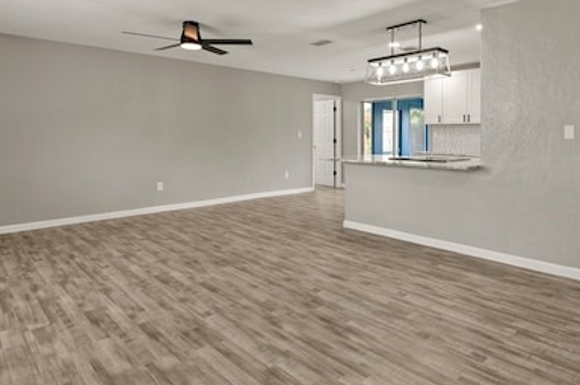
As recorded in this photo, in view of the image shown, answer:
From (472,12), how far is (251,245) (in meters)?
3.57

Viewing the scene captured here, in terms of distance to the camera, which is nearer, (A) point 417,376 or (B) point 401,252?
(A) point 417,376

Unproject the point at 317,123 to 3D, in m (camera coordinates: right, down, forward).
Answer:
(0.75, -1.77, 9.61)

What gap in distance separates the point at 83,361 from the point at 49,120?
4.43 m

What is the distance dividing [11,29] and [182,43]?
7.90ft

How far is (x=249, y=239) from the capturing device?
501cm

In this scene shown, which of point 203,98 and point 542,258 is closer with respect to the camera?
point 542,258

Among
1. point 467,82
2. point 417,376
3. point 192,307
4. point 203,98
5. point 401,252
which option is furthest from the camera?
point 203,98

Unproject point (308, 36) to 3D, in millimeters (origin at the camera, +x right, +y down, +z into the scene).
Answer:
(269, -2101, 5034)

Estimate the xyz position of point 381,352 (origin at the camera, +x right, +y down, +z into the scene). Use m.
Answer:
(0.55, 0.91, 2.36)

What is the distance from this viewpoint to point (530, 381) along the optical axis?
77.8 inches

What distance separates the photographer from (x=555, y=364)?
2.09 m

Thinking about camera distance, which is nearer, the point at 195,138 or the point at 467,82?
the point at 467,82

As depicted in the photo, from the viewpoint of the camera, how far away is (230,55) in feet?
20.7

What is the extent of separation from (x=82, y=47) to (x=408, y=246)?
17.7 ft

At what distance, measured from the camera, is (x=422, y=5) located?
360 centimetres

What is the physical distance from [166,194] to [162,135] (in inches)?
39.3

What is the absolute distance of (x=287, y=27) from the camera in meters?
4.64

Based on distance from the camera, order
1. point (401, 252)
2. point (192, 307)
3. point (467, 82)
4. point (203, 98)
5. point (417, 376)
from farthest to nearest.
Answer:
point (203, 98), point (467, 82), point (401, 252), point (192, 307), point (417, 376)

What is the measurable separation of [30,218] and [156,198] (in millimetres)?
1649

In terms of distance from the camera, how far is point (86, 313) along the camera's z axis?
3.15 metres

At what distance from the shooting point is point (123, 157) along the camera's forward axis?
651 centimetres

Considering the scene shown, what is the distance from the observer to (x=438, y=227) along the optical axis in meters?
4.27
